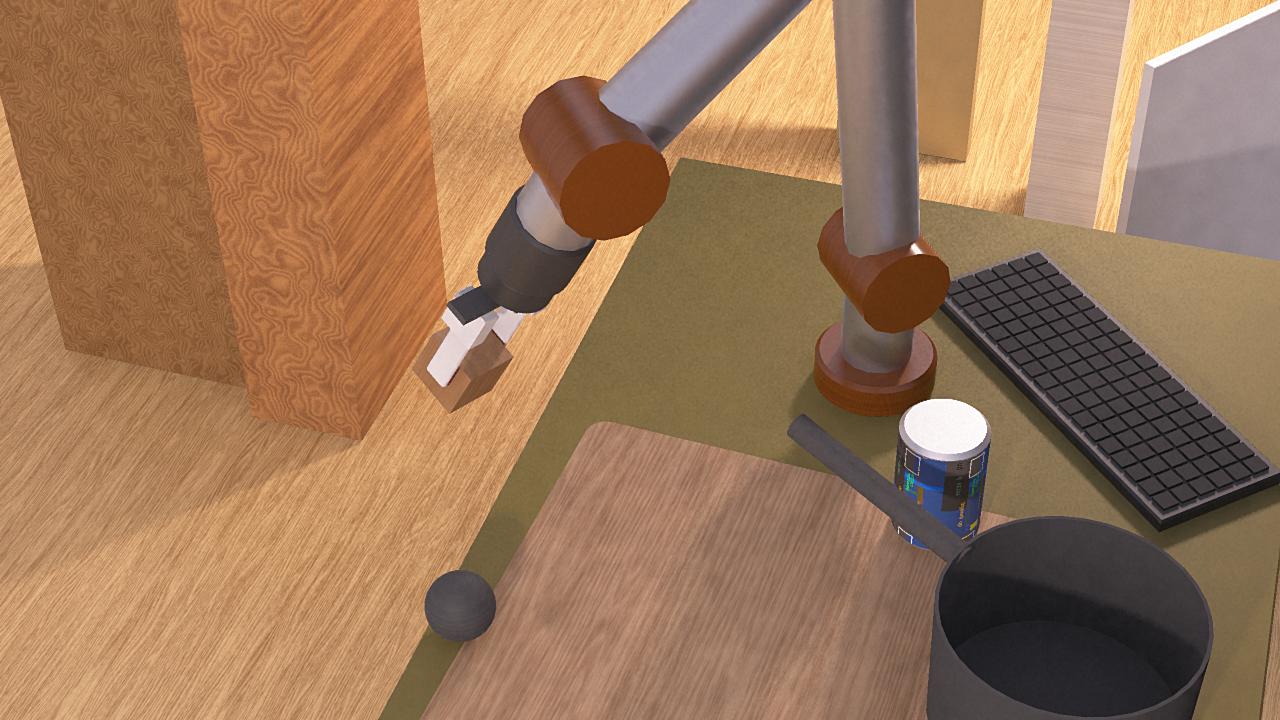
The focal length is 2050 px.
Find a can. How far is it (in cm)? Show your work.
Location: (943, 464)
Endpoints: (896, 462), (985, 474)
Span in pixels = √((985 − 896)² + (474 − 462)²) = 90 px
Real span ≈ 7.2 cm
Distance = focal length × real span ÷ span in pixels = 2050 × 7.2 ÷ 90 = 164.0 cm
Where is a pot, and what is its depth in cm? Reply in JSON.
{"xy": [1046, 612], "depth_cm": 162.3}
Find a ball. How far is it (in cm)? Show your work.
Location: (460, 606)
Endpoints: (424, 606), (495, 606)
Span in pixels = 495 − 424 = 71 px
Real span ≈ 5.5 cm
Distance = focal length × real span ÷ span in pixels = 2050 × 5.5 ÷ 71 = 158.8 cm
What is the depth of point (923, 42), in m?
3.233
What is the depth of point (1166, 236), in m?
2.346
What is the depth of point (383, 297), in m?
2.827
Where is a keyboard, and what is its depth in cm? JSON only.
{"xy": [1106, 390], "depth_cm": 181.9}
